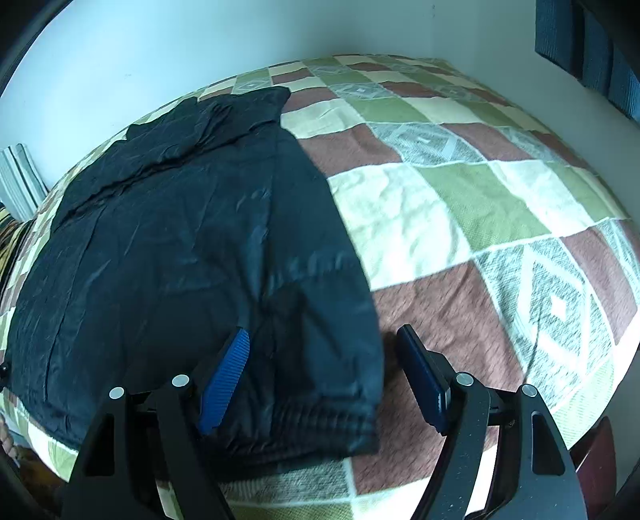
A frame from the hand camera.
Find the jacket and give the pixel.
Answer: (180, 248)
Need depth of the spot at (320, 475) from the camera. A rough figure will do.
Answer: 79 mm.
